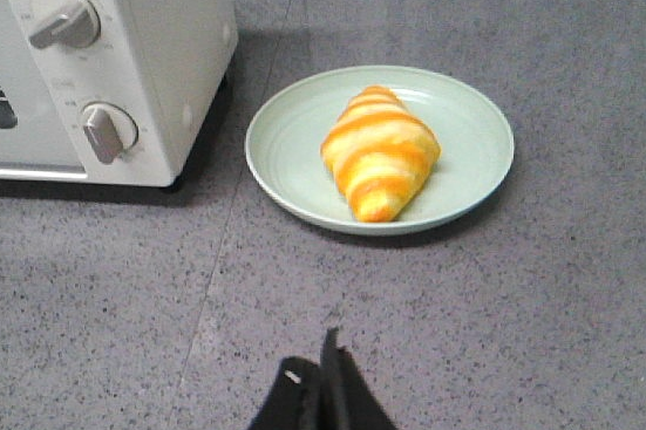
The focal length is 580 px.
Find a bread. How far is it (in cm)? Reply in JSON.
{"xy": [379, 152], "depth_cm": 38.6}
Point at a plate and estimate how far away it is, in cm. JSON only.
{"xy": [289, 129], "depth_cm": 46.5}
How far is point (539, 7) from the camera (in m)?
0.610
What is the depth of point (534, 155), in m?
0.444
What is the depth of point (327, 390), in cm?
9.6
